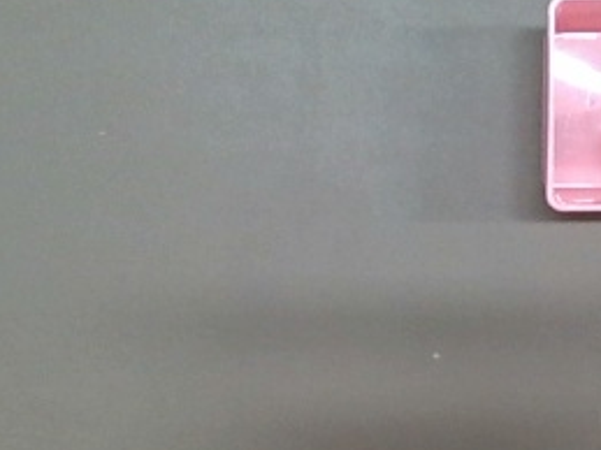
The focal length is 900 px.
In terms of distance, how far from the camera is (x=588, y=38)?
0.511m

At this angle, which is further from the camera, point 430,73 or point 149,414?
point 149,414

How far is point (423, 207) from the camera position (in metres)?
0.529

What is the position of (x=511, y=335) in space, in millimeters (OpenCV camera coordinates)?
(127, 66, 528)

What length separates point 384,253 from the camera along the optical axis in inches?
21.00

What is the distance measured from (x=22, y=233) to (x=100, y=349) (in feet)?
0.271

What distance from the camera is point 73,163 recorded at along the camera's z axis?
1.807 feet

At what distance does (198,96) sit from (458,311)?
198mm

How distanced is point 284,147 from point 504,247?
0.467ft

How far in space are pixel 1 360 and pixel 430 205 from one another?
276 millimetres

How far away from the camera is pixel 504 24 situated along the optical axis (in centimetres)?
51.6

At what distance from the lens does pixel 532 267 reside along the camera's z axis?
524mm

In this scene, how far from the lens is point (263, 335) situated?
0.545 m

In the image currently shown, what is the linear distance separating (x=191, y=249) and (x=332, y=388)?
4.68 inches

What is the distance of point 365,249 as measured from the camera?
535mm

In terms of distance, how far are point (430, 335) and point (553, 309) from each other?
0.076 metres

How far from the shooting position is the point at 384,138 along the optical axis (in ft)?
1.736

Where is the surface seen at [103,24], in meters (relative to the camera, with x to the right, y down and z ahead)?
(-0.111, -0.114, 0.543)

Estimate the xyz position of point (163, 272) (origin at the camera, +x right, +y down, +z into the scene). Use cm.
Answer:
(-8.0, 2.9, 54.9)
